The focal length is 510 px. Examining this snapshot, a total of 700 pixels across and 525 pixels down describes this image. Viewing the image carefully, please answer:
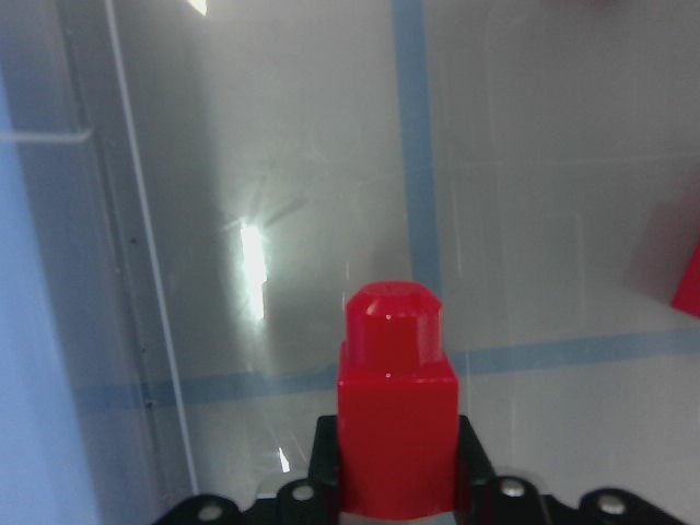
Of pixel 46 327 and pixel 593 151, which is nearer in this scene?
pixel 46 327

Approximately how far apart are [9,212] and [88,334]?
4.9cm

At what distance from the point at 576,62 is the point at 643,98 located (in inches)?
1.13

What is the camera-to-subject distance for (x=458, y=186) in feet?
0.622

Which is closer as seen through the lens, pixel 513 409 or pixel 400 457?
pixel 400 457

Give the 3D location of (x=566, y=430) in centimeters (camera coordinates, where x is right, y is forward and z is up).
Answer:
(8.8, 20.8, -6.8)

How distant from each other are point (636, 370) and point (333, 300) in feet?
0.409

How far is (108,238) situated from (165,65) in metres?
0.068

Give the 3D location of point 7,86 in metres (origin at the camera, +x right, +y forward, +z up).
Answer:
(-0.106, 0.154, 0.054)

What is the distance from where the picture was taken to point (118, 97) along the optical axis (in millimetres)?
186

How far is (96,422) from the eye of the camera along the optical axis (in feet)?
0.595

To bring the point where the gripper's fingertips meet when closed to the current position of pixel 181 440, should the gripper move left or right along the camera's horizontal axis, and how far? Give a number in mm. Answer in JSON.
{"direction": "left", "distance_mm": 84}

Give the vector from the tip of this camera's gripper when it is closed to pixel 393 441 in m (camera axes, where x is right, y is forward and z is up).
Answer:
(-0.001, -0.019, 0.008)

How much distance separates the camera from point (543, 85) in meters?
0.183

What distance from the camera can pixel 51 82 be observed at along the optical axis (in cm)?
17.3

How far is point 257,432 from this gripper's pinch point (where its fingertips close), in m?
0.072

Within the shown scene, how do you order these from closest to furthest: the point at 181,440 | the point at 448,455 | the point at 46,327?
the point at 448,455 → the point at 46,327 → the point at 181,440

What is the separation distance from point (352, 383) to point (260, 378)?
0.073 m

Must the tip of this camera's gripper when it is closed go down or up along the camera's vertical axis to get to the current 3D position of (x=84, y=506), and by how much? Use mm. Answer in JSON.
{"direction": "down", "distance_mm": 28}

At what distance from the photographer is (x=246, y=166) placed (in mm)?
192

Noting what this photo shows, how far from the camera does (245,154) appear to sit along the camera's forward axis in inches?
7.51

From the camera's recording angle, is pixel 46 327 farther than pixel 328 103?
No

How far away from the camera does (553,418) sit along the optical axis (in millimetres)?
207

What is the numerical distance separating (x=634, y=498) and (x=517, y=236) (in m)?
0.105

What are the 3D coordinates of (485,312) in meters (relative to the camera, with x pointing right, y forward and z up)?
(0.052, 0.198, -0.019)

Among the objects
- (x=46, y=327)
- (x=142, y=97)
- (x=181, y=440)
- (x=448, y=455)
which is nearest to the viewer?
(x=448, y=455)

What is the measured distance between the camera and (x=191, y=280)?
199mm
